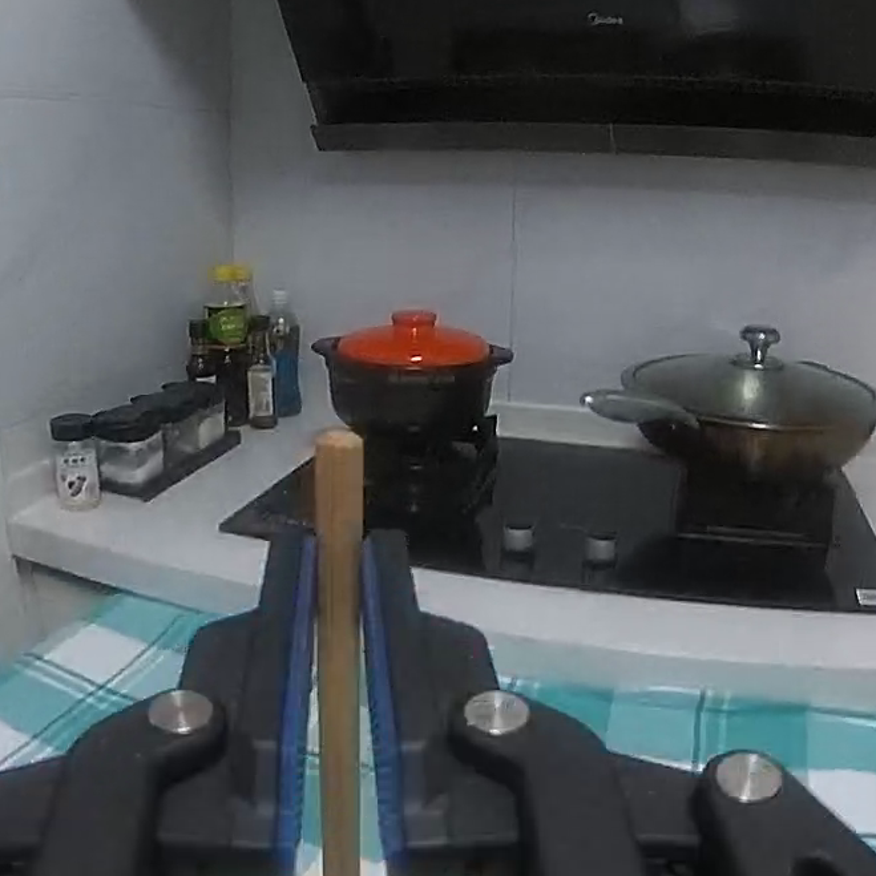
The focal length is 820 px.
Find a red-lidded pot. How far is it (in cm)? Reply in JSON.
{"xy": [408, 376], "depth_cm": 93.7}
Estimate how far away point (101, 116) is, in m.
1.038
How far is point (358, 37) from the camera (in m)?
1.055
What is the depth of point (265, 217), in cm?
135.8
